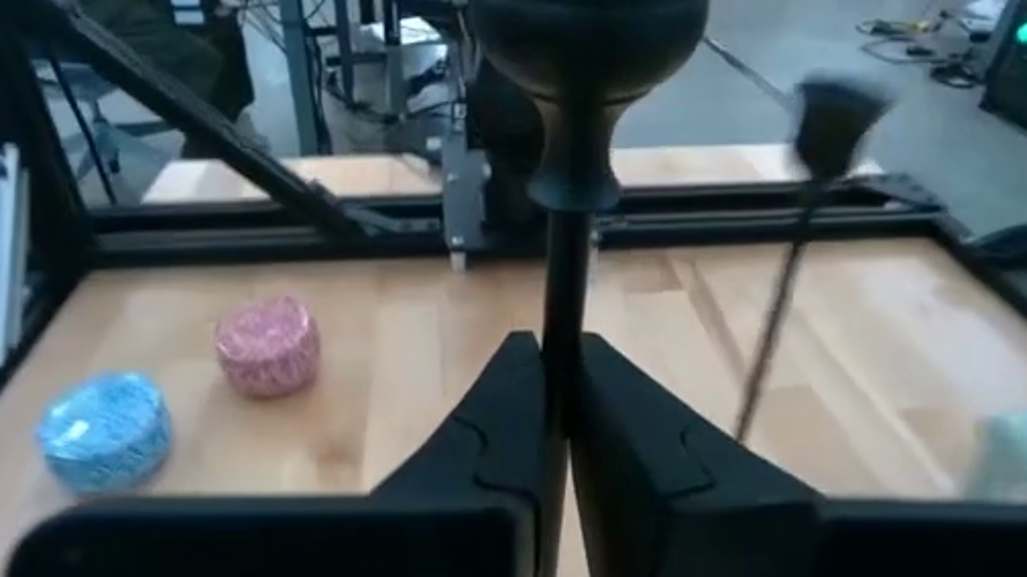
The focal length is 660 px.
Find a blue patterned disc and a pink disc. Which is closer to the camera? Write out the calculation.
Blue patterned disc: at (104, 425), depth ≈ 34.7 cm
Pink disc: at (267, 334), depth ≈ 40.8 cm
Compare the depths: 34.7 < 40.8
Answer: blue patterned disc
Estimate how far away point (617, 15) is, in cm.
7.1
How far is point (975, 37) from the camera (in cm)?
346.7
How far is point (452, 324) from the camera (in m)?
0.478
